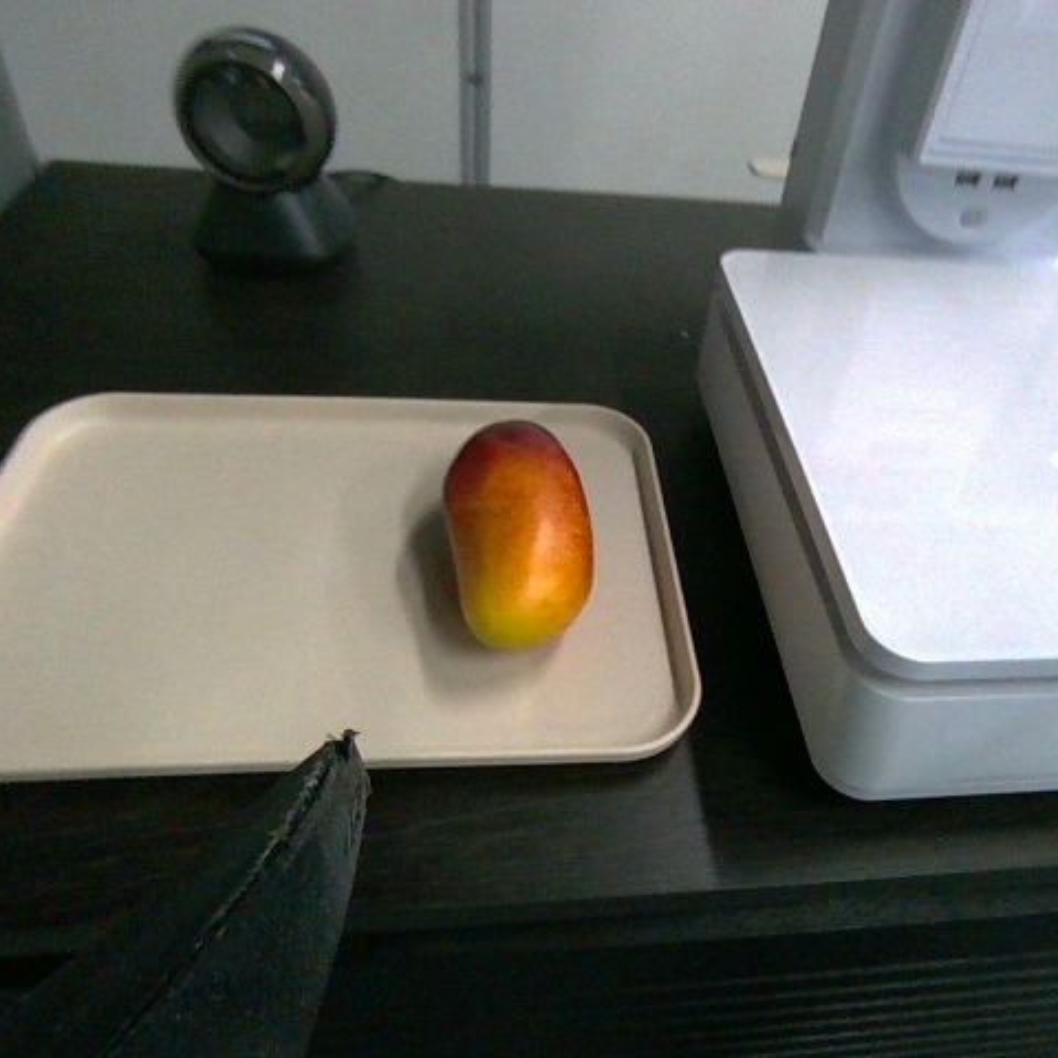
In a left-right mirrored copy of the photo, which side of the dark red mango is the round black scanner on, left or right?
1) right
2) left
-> 1) right
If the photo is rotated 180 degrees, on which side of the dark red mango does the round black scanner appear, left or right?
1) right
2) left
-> 1) right
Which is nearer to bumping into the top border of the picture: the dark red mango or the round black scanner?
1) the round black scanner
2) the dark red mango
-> 1) the round black scanner
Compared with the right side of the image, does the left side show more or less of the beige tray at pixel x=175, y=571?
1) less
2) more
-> 2) more
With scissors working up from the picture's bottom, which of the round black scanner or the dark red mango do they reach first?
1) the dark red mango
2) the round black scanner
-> 1) the dark red mango
